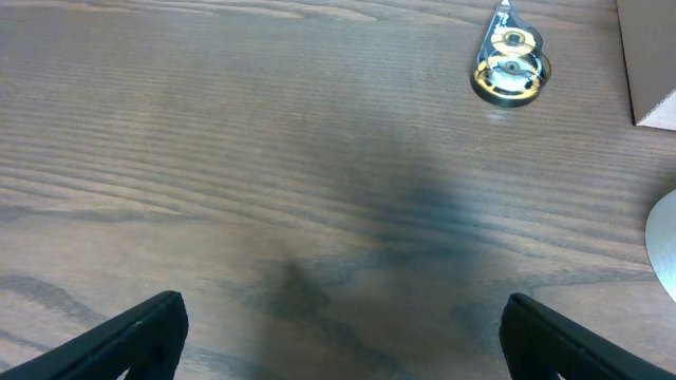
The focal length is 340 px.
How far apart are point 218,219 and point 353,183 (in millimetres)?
82

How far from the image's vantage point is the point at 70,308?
0.601 feet

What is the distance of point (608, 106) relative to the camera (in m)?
0.22

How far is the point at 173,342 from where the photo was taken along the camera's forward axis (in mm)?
92

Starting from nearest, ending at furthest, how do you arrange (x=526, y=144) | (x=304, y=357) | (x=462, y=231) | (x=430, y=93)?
(x=304, y=357) < (x=462, y=231) < (x=526, y=144) < (x=430, y=93)

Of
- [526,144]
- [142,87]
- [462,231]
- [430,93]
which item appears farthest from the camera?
[142,87]

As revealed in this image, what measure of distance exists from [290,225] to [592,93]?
0.21 meters

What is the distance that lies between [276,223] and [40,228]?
5.76 inches

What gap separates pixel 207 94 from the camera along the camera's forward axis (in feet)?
0.81

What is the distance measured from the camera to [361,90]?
23.8 centimetres

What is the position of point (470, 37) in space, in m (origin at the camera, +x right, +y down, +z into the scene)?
(0.097, -0.114, 0.255)

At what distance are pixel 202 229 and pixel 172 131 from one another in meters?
0.08

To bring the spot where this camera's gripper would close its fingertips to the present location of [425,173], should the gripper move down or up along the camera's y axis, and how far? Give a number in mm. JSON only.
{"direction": "up", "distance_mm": 44}

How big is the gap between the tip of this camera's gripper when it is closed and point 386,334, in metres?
0.08

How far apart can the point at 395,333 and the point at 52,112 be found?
0.28 m

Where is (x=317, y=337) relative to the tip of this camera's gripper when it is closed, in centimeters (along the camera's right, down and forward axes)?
(-1.1, 3.8, 7.3)

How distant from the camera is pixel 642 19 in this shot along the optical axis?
8.70 inches

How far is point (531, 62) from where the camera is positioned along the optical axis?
0.730 ft

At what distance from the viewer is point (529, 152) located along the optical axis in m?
0.21

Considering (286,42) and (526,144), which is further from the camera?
(286,42)

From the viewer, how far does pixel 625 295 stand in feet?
0.55

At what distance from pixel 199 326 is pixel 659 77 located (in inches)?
11.35

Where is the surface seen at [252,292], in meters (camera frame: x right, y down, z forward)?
(-0.046, 0.054, 0.180)

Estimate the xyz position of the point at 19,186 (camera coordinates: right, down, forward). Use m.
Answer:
(-0.210, -0.003, 0.222)

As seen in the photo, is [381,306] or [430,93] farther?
[430,93]

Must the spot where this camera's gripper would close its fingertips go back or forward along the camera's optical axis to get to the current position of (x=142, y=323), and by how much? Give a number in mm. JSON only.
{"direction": "back", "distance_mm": 18}

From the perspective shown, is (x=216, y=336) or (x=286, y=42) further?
(x=286, y=42)
